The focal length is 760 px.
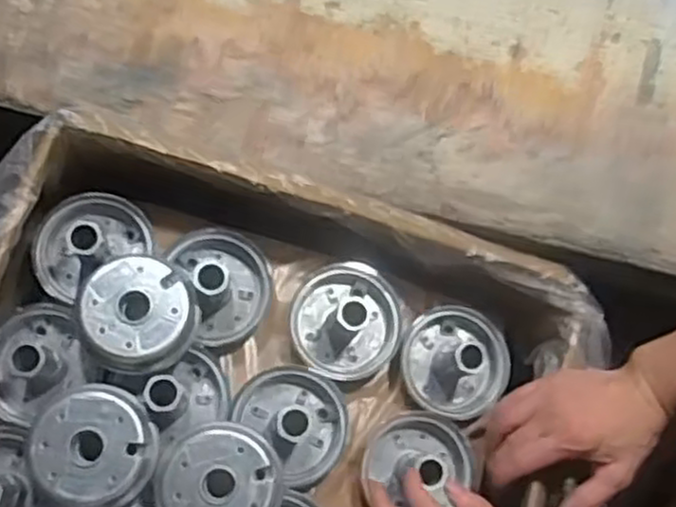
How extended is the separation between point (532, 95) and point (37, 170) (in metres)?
0.40

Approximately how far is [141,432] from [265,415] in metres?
0.10

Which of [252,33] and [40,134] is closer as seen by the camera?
[40,134]

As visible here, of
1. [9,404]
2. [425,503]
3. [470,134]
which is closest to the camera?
[425,503]

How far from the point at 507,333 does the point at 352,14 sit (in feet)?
1.02

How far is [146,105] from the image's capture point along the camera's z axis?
2.095 feet

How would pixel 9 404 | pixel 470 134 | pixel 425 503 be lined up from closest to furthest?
pixel 425 503 → pixel 9 404 → pixel 470 134

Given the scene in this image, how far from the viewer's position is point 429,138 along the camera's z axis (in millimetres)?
645

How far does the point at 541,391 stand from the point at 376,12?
356mm

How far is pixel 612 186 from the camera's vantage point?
0.63 m

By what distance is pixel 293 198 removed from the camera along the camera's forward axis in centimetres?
59.1

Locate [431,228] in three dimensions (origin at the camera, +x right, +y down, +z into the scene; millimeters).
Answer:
(74, -18, 601)

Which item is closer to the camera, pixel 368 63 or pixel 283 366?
pixel 283 366

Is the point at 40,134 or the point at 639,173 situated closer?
the point at 40,134

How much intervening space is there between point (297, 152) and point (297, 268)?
0.319 ft

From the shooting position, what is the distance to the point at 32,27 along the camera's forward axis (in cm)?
66.1

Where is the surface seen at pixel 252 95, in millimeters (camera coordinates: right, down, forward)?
(-71, -130, 648)

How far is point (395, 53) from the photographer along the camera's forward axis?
2.201 ft

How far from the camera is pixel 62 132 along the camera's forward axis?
1.876 ft

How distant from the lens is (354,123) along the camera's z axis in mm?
647

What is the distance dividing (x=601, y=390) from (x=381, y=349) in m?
0.18

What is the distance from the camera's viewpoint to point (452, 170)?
0.64m

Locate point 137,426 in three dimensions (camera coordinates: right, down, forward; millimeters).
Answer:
(-144, 126, 540)
